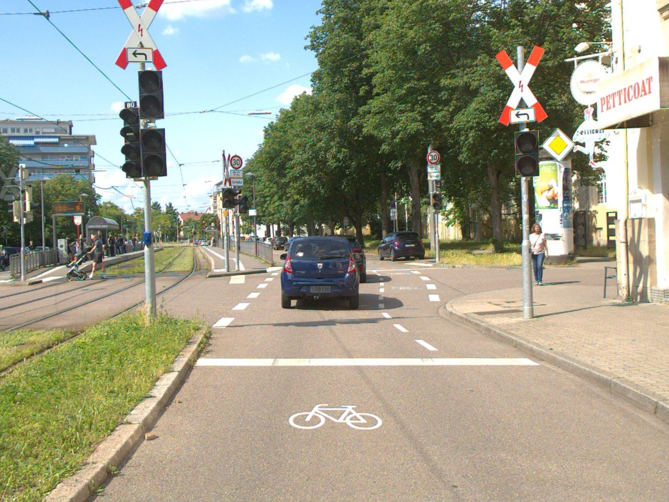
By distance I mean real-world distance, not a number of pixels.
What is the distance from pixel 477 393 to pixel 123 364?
376cm

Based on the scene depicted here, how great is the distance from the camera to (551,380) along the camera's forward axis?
772cm

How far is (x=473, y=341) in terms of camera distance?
10673 mm

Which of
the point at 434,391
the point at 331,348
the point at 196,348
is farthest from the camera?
the point at 331,348

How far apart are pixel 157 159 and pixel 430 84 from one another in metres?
23.0

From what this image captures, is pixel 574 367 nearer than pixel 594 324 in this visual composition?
Yes

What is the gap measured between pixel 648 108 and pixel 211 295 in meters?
11.2

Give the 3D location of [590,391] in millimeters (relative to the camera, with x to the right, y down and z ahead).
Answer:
(2533, 1324, 7168)

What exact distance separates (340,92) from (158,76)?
3218 cm

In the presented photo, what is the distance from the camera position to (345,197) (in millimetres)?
60428

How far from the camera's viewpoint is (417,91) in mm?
32448

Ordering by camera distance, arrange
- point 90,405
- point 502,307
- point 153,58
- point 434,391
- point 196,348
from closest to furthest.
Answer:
1. point 90,405
2. point 434,391
3. point 196,348
4. point 153,58
5. point 502,307

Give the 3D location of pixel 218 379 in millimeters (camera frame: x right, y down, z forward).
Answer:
(-1227, 1295, 7618)

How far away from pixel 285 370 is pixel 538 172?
2205 cm

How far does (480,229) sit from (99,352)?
7248 cm

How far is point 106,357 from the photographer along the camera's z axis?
8.19m

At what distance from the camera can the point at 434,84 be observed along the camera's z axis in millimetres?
33257

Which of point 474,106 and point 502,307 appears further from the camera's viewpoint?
point 474,106

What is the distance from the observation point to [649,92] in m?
11.5

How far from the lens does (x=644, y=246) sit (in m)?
13.5

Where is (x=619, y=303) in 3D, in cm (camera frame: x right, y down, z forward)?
(513, 90, 1300)

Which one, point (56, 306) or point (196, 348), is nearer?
point (196, 348)

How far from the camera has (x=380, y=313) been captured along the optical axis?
14.4 m
